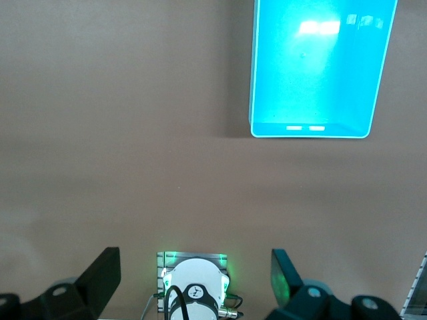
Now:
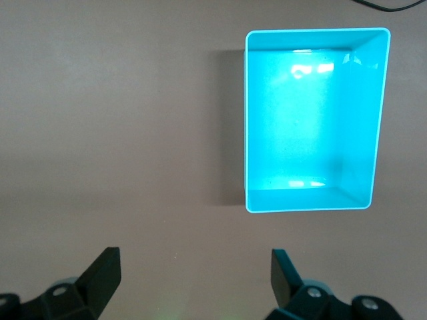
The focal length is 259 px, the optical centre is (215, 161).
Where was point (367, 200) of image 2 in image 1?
[366, 130]
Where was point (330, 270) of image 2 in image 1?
[325, 205]
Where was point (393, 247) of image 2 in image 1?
[384, 184]
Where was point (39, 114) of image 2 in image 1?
[48, 35]
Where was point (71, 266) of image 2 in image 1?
[80, 192]
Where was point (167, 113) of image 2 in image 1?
[177, 40]
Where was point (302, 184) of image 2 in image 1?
[304, 119]
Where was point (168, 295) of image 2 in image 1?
[172, 223]
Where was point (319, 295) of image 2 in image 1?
on the gripper
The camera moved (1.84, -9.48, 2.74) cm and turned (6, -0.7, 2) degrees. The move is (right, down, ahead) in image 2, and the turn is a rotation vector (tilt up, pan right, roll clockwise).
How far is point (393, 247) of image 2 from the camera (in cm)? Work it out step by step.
Match in image 1: (384, 184)
Lens distortion: small
Corrected for the turn = (384, 184) rotated by (-6, 0.7, -2) degrees = (392, 206)
Shift in y = 206 - 247 = -41 px
Pixels from centre = 206 - 161 = 45 px
Depth = (focal length × move down - pixels from centre × move ahead) / shift = (259 × (-9.48) - 45 × 2.74) / (-41) = (-2455.32 - 123.3) / (-41) = -2578.62 / (-41) = 62.9 cm
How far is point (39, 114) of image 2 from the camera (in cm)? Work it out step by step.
Match in image 1: (48, 35)
Lens distortion: small
Corrected for the turn = (48, 35) rotated by (-6, 0.7, -2) degrees = (56, 73)
Shift in y = 73 - 114 = -41 px
Pixels from centre = 73 - 161 = -88 px
Depth = (focal length × move down - pixels from centre × move ahead) / shift = (259 × (-9.48) - (-88) × 2.74) / (-41) = (-2455.32 - (-241.12)) / (-41) = -2214.2 / (-41) = 54.0 cm
